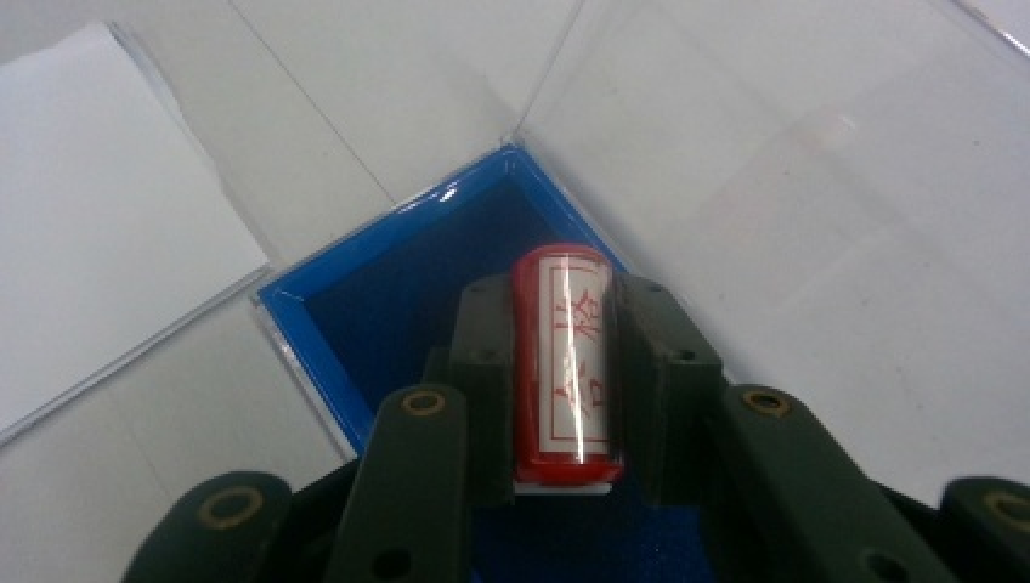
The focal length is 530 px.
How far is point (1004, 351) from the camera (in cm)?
16.2
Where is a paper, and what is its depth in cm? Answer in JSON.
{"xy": [129, 248], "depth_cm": 14.9}
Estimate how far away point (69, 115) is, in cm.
16.2
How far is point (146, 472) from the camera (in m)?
0.131
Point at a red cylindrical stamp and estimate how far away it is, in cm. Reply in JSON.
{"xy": [567, 406], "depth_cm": 8.9}
